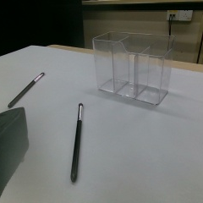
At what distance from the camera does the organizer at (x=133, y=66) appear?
29.5 centimeters.
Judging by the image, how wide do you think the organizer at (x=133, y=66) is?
13.1 centimeters.
